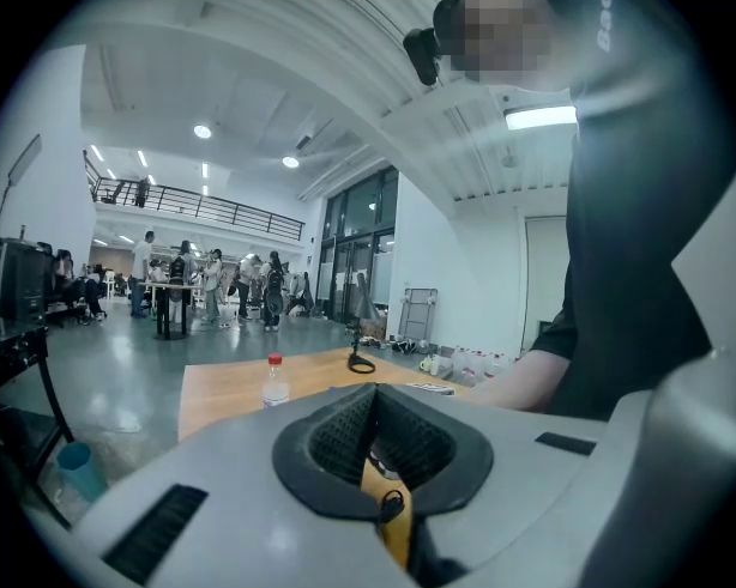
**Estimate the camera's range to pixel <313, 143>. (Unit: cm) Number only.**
357.8

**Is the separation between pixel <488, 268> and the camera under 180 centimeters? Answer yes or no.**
No

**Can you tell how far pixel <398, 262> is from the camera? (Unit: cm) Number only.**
337.8

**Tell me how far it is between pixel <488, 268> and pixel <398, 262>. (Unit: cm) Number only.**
158.1

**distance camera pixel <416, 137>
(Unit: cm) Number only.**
149.8

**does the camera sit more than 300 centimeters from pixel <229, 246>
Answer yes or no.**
Yes

